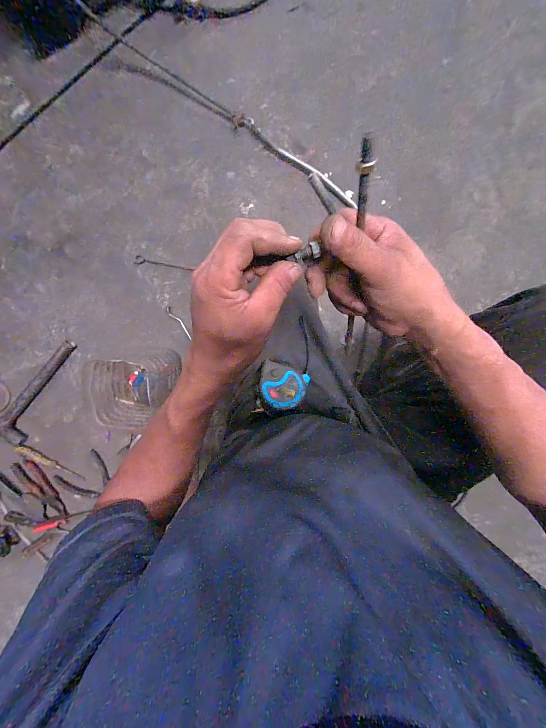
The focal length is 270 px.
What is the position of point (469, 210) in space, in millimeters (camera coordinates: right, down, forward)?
(495, -387, 683)

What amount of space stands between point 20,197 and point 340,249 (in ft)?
2.702

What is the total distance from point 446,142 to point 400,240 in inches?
26.33

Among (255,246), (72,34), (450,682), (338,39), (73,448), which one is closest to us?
(255,246)

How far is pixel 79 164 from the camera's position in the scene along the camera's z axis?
0.629 meters

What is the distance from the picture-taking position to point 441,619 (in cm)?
25.3

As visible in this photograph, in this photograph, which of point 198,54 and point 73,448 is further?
point 73,448

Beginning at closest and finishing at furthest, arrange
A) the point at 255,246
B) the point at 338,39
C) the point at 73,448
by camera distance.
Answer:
the point at 255,246
the point at 338,39
the point at 73,448

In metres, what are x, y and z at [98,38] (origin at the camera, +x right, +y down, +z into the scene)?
(-0.359, -0.669, 0.559)

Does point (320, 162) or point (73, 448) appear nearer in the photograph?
point (320, 162)

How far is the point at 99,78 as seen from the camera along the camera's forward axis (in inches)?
23.18

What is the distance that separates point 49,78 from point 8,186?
9.69 inches

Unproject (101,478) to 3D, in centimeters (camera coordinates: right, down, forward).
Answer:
(-48.4, 32.3, 76.4)

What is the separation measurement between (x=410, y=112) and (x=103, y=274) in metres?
0.829

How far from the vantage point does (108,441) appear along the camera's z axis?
76.3 centimetres

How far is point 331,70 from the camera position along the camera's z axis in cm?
61.8

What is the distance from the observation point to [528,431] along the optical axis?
247 millimetres

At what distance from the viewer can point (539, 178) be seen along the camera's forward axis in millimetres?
676

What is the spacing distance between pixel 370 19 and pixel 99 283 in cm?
86.6

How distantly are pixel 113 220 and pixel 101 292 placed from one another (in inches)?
6.93

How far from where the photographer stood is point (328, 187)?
2.116 ft

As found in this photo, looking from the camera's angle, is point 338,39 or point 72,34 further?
point 338,39

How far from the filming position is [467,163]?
64.6 cm
